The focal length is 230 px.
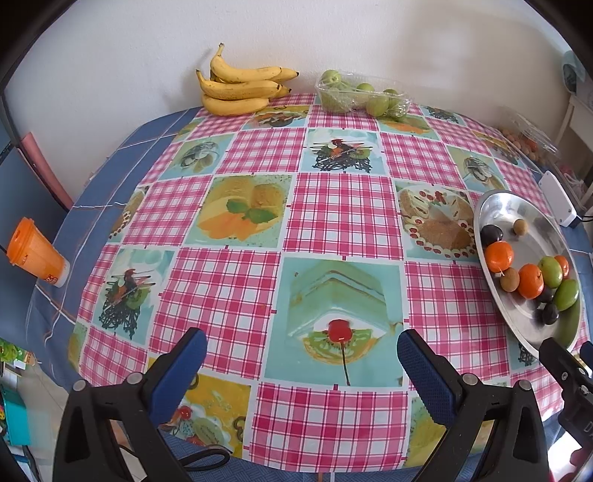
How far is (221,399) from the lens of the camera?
0.491 feet

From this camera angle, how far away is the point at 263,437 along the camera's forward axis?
12.9 centimetres

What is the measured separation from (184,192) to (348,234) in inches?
9.32

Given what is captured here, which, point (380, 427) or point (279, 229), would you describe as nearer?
point (380, 427)

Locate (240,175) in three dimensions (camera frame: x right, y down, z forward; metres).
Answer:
(-0.077, -0.092, 0.306)

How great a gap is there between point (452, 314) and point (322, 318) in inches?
4.95

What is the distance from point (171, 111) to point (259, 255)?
61.9cm

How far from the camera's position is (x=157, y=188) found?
32.1cm

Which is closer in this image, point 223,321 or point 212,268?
point 223,321

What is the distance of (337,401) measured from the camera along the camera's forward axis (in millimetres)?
144

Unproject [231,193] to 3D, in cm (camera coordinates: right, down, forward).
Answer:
(-8.5, -6.3, 28.7)

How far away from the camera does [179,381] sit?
0.231 ft

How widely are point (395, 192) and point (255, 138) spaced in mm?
244

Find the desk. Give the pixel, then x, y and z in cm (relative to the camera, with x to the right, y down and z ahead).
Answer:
(345,219), at (5.3, -2.4, 24.6)

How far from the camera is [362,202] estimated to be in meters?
0.26

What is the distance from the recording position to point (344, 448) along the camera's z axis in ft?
0.39

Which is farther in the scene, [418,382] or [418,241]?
[418,241]

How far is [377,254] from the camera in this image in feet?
0.71
